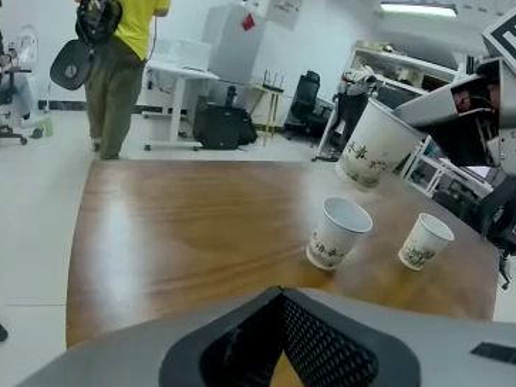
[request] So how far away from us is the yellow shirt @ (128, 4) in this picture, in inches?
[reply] Roughly 32.9 in from the viewpoint.
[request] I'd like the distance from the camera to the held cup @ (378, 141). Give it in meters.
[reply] Roughly 0.200 m.
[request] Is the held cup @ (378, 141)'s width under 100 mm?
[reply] yes
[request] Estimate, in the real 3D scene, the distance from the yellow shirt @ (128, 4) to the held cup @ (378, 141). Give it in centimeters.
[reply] Looks like 146.5 cm.
